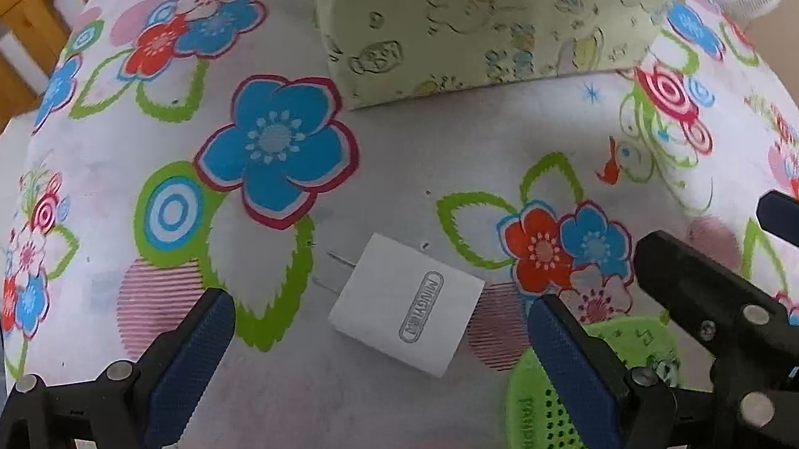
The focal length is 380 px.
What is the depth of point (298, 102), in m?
0.202
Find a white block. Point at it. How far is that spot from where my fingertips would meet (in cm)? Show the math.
Where the fingertips would meet: pixel (378, 285), depth ≈ 13.1 cm
White block: pixel (405, 304), depth ≈ 12.7 cm
Ahead = object depth - fingertip depth = 12.7 - 13.1 = -0.4 cm
Right of the fingertips ≈ 1.0 cm
Down from the fingertips ≈ 0.6 cm
Distance = √(ahead² + right² + down²) = √((-0.4)² + 1.0² + 0.6²) = 1.2 cm
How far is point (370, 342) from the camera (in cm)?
12.3
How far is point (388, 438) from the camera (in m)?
0.126
